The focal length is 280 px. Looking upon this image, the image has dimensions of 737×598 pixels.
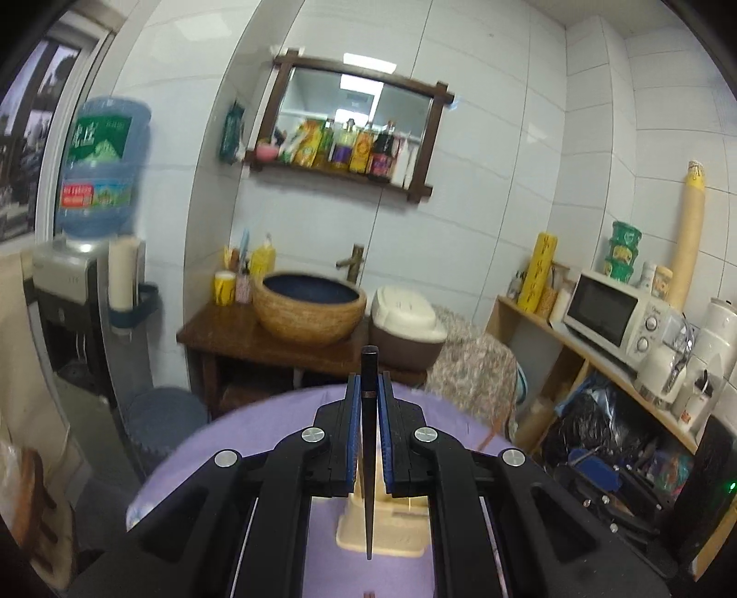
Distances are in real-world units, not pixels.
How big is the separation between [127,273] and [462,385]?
39.70 inches

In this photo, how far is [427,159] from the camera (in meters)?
1.028

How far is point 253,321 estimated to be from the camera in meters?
0.902

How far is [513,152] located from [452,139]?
0.330 metres

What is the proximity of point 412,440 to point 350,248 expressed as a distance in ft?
3.688

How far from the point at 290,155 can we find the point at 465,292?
0.974 metres

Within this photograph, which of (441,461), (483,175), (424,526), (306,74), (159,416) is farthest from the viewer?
(483,175)

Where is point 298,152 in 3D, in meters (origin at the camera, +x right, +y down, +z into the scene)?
(-0.263, -0.579, 0.910)

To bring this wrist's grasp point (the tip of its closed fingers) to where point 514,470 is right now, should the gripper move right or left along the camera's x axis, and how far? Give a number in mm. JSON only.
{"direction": "right", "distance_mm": 35}

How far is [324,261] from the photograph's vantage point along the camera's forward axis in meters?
1.154

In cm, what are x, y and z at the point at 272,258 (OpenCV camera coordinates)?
(-39.0, -20.1, 108.4)

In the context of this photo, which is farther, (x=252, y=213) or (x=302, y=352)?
(x=252, y=213)

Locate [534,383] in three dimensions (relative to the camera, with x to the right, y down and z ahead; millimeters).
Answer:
(791, 361, 1166)

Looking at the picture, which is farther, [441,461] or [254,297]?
[254,297]

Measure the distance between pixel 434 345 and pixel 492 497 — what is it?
2.495 ft

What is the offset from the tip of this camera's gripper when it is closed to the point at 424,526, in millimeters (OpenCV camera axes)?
(64, 221, 124)

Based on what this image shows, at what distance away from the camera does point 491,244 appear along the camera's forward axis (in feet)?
4.022

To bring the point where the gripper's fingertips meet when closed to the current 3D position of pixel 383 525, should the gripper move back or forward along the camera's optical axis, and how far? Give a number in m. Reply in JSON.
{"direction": "forward", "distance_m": 0.127}

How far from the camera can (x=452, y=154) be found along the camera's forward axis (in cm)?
105.9

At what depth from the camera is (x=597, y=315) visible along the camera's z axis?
800 millimetres

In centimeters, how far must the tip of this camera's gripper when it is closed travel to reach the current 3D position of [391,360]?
69.6

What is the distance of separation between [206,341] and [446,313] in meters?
0.903

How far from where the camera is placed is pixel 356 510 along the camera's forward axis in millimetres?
249

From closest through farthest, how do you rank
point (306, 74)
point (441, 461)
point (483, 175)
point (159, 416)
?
point (441, 461), point (159, 416), point (306, 74), point (483, 175)

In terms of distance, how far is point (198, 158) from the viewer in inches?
23.72

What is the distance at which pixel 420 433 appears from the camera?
0.071m

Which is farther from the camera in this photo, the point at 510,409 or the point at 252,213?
the point at 252,213
